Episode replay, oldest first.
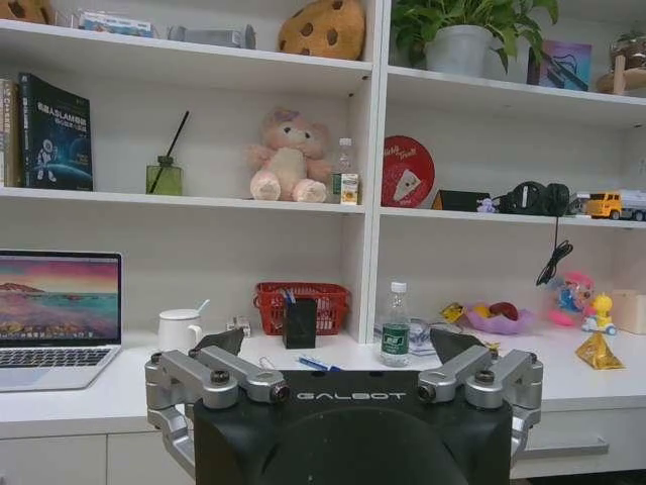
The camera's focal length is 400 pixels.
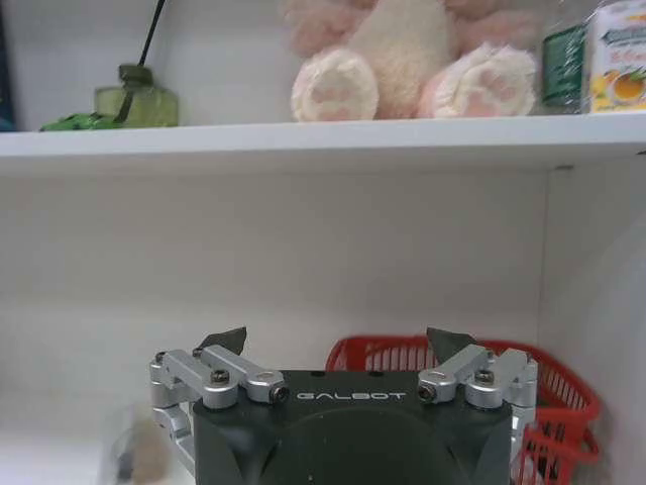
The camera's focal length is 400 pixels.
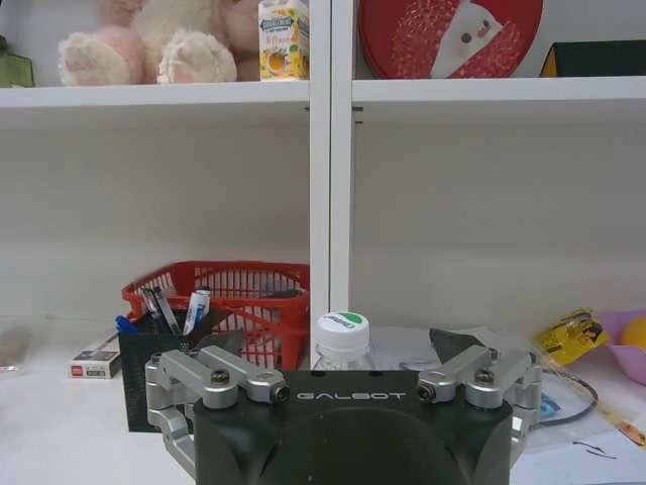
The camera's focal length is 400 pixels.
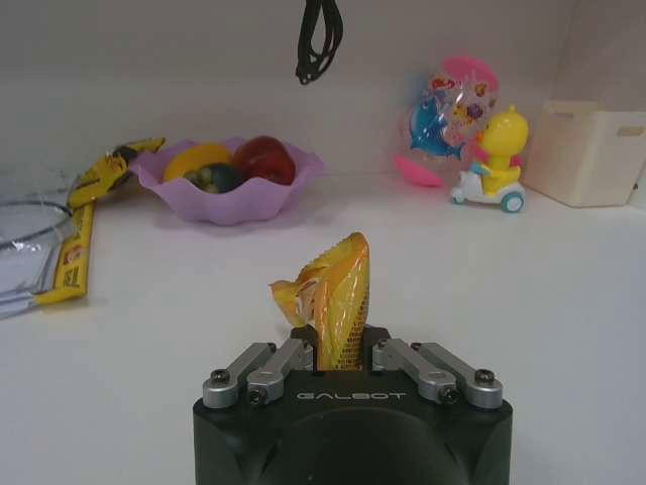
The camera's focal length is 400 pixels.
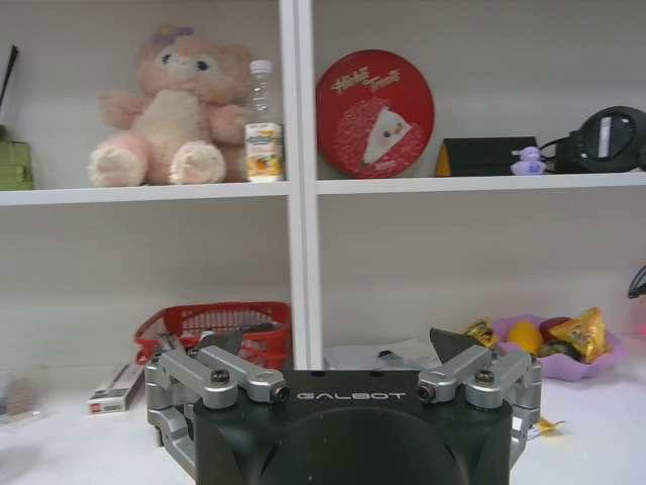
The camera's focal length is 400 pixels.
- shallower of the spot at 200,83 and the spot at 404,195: The spot at 200,83.
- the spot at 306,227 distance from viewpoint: 53 centimetres.
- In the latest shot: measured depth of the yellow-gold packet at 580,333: 66 centimetres.
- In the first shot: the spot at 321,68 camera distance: 95 centimetres.
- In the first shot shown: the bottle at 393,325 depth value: 83 centimetres.
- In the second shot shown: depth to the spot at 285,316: 54 centimetres.
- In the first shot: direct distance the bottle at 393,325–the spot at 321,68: 62 centimetres.
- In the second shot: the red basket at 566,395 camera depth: 40 centimetres.
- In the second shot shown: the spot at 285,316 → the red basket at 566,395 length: 33 centimetres.
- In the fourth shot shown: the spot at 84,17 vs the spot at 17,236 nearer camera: The spot at 17,236.
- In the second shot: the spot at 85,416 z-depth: 53 centimetres.
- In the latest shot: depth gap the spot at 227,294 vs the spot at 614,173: 23 centimetres.
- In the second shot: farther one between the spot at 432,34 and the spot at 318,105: The spot at 432,34.
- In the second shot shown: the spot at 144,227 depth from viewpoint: 55 centimetres.
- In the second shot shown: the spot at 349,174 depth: 50 centimetres.
